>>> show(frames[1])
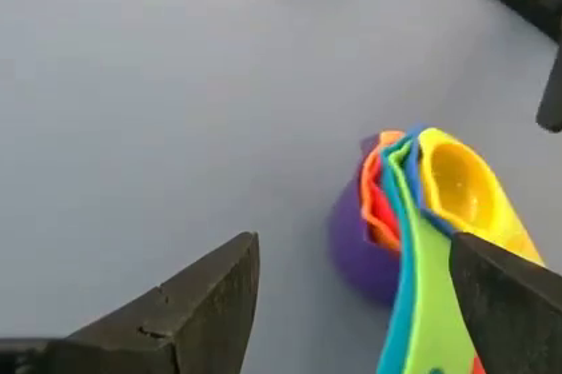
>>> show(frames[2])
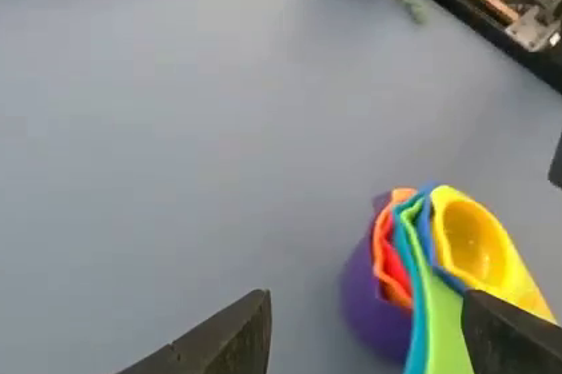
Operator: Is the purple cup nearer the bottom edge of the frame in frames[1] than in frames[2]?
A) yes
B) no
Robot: B)
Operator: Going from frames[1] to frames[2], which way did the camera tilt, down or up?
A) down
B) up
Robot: B)
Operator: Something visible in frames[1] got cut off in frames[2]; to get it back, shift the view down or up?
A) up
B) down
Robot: B)
